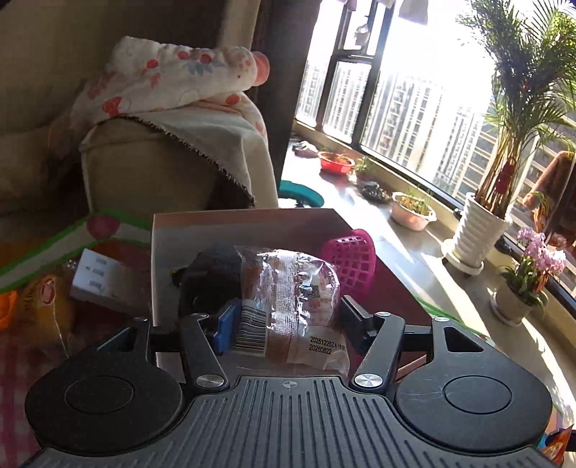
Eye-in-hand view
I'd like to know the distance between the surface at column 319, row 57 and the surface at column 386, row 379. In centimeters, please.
roughly 353.5 cm
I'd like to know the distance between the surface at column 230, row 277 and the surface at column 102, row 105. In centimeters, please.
roughly 32.6 cm
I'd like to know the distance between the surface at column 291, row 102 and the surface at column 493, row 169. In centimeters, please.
roughly 117.7 cm
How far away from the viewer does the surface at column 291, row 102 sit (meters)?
Approximately 0.893 m.
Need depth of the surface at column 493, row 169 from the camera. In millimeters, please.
That's 1167 mm.
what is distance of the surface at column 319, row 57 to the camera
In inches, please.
About 108.7 in from the camera.
